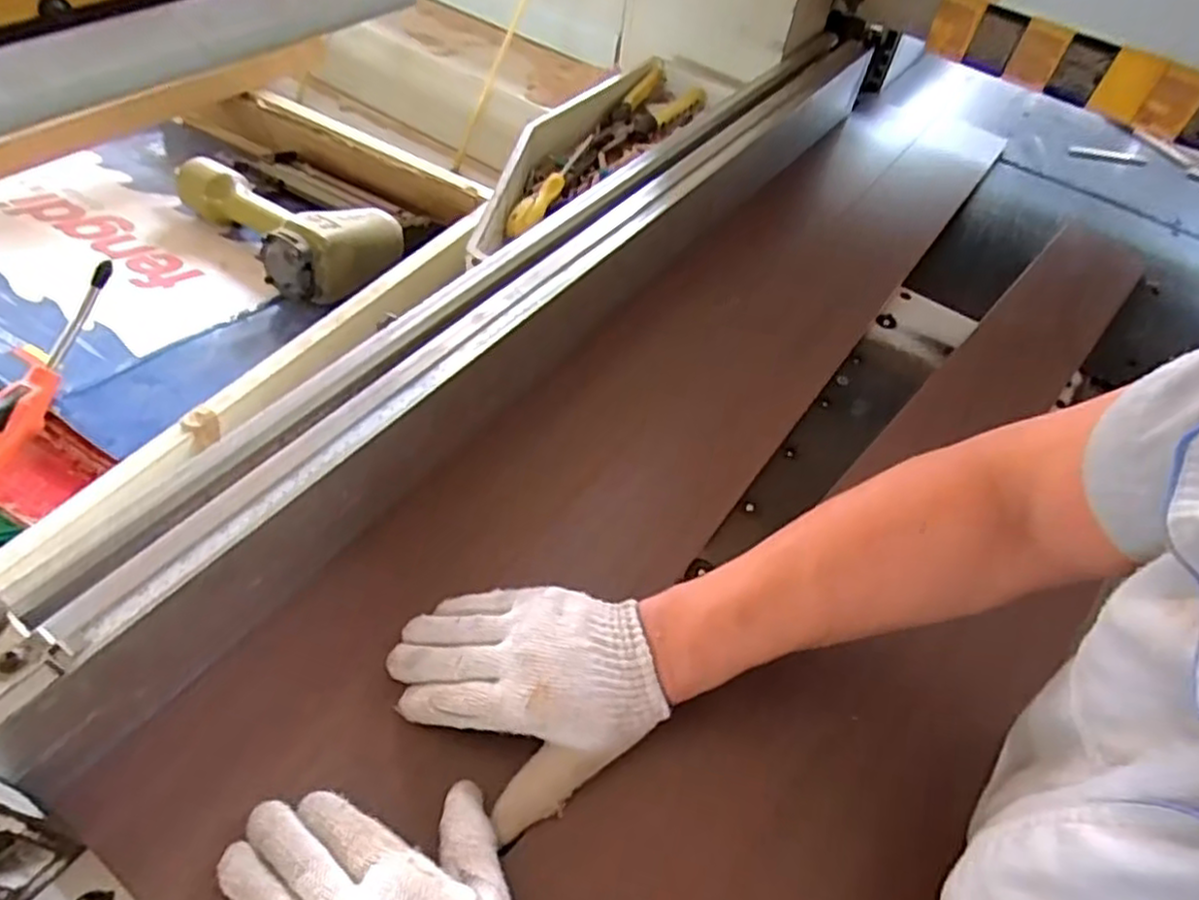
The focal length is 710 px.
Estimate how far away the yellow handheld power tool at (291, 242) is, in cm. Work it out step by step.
Edge pixels: (176, 189), (401, 257)
Actual size across the line of sight: about 26.0 cm
Size in pixels = sqrt((401 - 176)^2 + (257 - 189)^2) = 235 px
Depth = focal length * actual size / size in pixels = 710 * 26.0 / 235 = 78.6 cm
